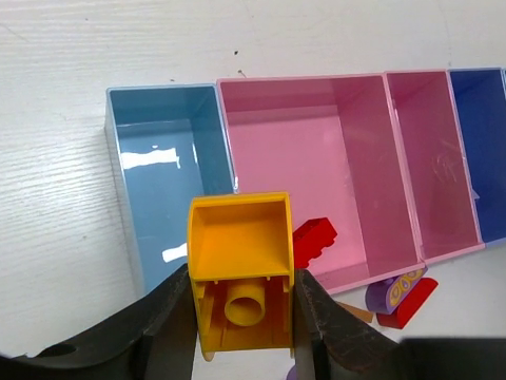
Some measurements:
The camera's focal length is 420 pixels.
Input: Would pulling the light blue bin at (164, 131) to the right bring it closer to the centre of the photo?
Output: yes
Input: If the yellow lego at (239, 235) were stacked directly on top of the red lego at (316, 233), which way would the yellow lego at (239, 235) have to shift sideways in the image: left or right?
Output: right
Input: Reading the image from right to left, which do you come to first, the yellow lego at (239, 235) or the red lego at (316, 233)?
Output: the red lego
